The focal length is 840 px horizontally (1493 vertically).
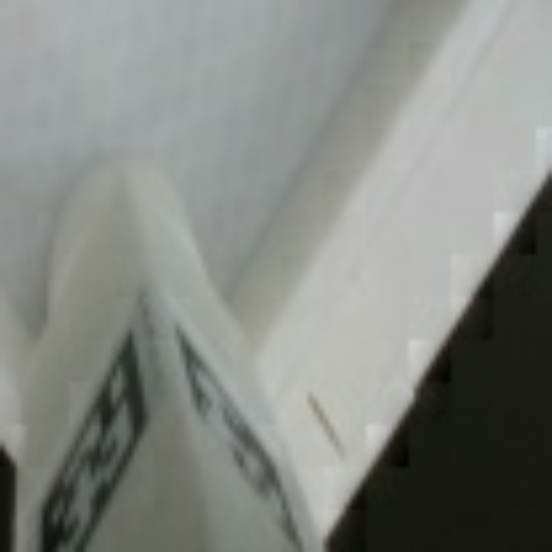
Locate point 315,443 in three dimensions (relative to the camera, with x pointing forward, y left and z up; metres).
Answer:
(0.177, -0.008, -0.020)

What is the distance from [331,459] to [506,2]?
0.201ft

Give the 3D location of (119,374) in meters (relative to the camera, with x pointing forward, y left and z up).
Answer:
(0.115, 0.022, -0.008)

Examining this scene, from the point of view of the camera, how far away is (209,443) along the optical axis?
0.311ft

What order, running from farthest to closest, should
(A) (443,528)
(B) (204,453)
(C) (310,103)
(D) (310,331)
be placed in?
(A) (443,528)
(C) (310,103)
(D) (310,331)
(B) (204,453)

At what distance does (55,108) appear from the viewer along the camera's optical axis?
179 millimetres

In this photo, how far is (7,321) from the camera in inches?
6.88

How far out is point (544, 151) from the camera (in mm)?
177

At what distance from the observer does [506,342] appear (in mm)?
215

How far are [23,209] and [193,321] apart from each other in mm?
71

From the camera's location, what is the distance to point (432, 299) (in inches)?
6.97

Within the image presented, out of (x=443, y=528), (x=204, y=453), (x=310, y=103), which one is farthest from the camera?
(x=443, y=528)

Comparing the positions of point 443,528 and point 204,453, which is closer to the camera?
point 204,453

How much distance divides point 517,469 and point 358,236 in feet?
0.244

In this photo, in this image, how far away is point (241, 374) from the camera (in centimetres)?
14.1

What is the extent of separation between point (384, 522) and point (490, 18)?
0.079 metres

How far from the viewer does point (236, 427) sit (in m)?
0.112

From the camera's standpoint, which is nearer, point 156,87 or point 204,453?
point 204,453

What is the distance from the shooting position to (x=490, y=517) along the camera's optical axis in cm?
22.3

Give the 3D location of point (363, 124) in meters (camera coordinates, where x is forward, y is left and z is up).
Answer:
(0.180, -0.018, 0.018)

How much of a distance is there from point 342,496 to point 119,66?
0.071m

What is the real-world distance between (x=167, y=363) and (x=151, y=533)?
1.9cm

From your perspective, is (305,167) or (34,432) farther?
(305,167)
